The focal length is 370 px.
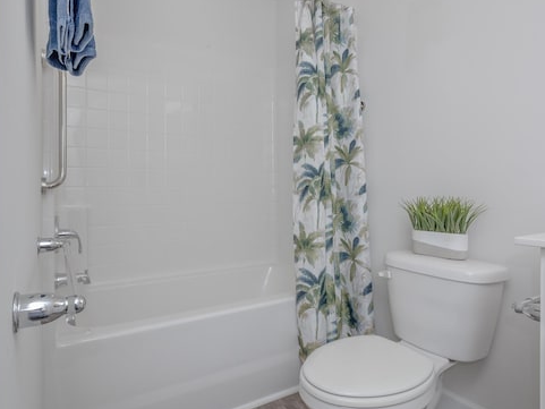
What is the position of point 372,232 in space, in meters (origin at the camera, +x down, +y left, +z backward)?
(0.15, -0.55, -2.00)

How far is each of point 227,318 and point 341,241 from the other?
696mm

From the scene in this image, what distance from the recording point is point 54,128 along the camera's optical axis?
1.62 meters

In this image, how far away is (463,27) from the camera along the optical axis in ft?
4.91

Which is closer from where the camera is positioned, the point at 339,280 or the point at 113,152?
the point at 339,280

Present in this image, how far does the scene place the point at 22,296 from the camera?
1.88 ft

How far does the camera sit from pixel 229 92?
2634mm

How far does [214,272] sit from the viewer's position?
2544mm

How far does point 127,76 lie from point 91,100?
260mm

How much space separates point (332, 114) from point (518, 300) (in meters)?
1.16

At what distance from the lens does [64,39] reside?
0.85m

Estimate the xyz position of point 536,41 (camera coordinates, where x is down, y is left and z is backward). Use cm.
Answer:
(-59, -96, -127)

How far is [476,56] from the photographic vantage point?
4.77ft

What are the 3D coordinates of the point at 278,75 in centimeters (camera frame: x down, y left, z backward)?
(-99, -5, -280)

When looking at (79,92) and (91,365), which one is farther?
(79,92)

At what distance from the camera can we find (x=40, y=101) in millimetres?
1318

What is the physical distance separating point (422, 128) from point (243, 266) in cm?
155

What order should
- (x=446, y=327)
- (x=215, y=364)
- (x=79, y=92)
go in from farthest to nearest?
(x=79, y=92) → (x=215, y=364) → (x=446, y=327)

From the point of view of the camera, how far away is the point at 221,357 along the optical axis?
1.68 m

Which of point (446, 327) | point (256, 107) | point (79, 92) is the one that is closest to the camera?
point (446, 327)

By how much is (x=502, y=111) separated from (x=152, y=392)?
178 centimetres

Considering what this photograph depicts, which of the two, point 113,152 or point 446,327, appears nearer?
point 446,327

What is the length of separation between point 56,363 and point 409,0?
2.14 meters
